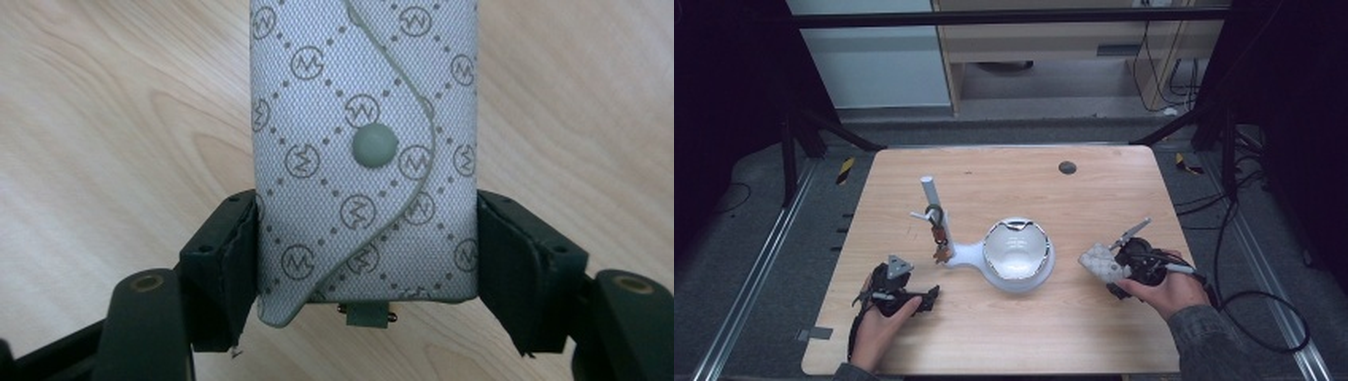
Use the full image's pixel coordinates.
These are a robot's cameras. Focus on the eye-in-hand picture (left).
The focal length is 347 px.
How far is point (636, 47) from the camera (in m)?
0.175
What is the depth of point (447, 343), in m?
0.164
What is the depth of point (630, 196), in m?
0.173
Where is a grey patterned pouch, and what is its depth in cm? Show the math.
Location: (366, 159)
Opposite edges: (256, 163), (474, 163)
Size in the image = 474 - 256 = 218 px
Actual size ~ 5.0 cm
Distance = focal length * actual size / size in the image = 347 * 5.0 / 218 = 8.0 cm
